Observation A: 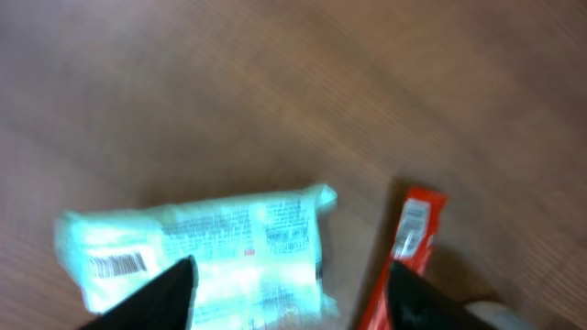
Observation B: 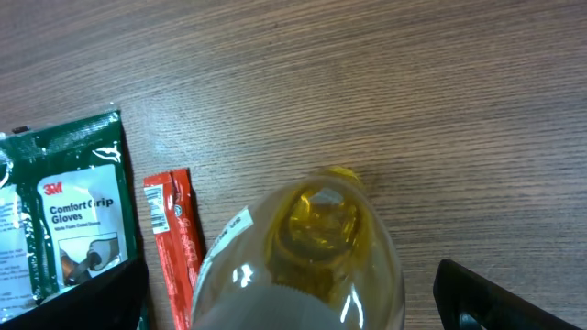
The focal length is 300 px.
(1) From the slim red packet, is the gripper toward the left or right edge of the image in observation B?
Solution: right
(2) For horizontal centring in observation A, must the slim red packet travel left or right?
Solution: left
